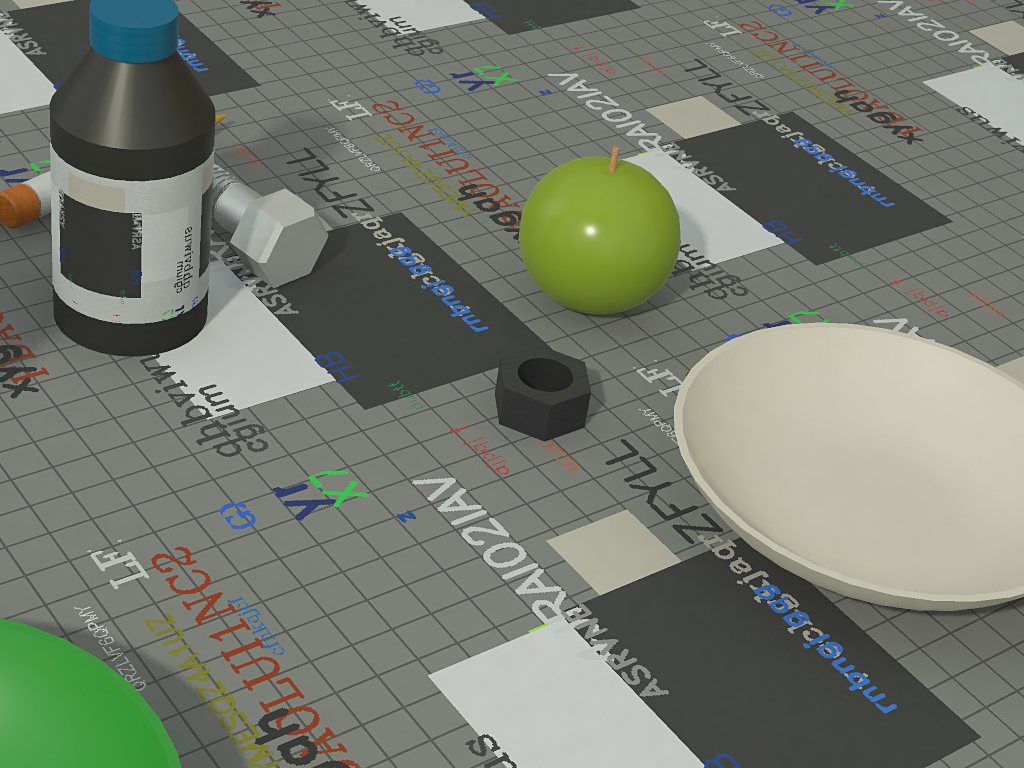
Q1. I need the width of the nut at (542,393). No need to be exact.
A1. It's about 3 centimeters across.

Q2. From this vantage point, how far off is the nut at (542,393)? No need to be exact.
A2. Around 68 centimeters.

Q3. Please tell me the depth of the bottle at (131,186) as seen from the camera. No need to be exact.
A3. About 65 centimeters.

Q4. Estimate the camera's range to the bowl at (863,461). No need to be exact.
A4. The depth is 70 centimeters.

